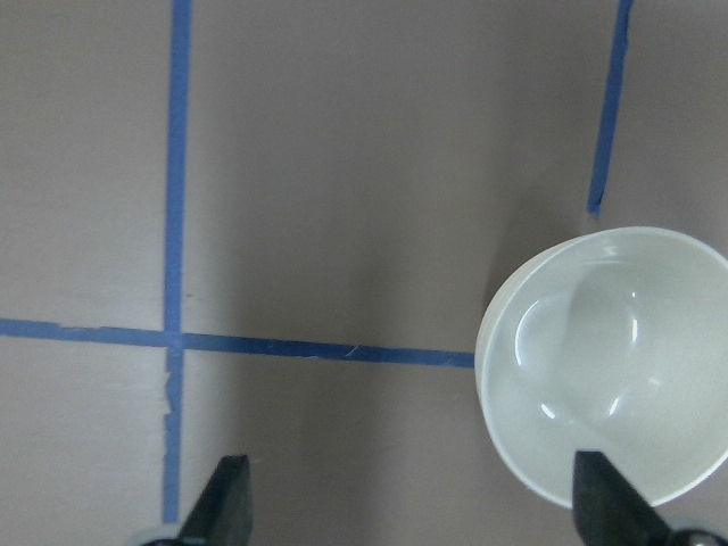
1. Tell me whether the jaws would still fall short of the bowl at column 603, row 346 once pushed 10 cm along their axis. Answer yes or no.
yes
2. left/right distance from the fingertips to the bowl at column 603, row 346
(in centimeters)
14.3 cm right
